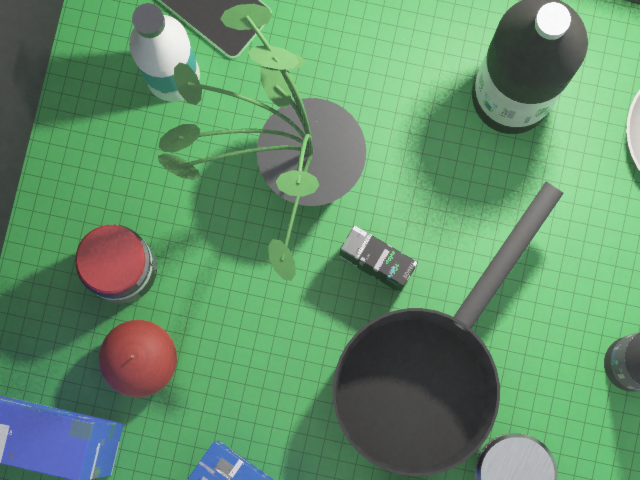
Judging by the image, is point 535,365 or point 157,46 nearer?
point 157,46

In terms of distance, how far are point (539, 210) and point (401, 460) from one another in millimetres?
309

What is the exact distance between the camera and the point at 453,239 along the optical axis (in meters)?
1.637

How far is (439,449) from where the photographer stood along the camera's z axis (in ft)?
5.266

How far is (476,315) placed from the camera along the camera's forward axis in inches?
60.33

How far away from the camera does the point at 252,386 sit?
63.73 inches

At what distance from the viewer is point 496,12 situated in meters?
1.668

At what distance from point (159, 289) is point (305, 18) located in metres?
0.341

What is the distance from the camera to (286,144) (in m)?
1.548

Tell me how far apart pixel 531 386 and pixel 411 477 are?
0.531 ft

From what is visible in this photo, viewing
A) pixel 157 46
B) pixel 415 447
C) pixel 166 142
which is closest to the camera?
pixel 166 142

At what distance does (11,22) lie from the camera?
1476mm

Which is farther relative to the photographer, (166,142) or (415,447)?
(415,447)

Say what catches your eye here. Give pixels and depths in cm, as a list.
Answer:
- box (377, 258): 155.2 cm
- bottle (528, 64): 140.1 cm

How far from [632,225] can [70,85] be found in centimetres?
63.6

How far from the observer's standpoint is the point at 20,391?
161.9cm

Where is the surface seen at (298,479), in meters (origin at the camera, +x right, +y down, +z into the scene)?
(-0.023, 0.256, 1.606)

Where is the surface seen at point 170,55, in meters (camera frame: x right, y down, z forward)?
(-0.149, -0.184, 1.503)
